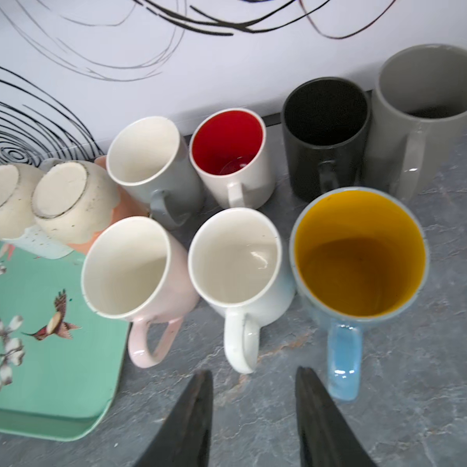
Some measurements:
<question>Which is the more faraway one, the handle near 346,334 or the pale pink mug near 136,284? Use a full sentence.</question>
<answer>Of the handle near 346,334 and the pale pink mug near 136,284, the more distant from the viewpoint is the pale pink mug.</answer>
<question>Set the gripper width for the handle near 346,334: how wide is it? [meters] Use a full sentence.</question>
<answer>The physical width of the handle near 346,334 comes out to 0.019 meters.</answer>
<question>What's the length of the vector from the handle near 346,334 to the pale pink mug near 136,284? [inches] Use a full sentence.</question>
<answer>The estimated distance from the pale pink mug near 136,284 to the handle near 346,334 is 8.2 inches.</answer>
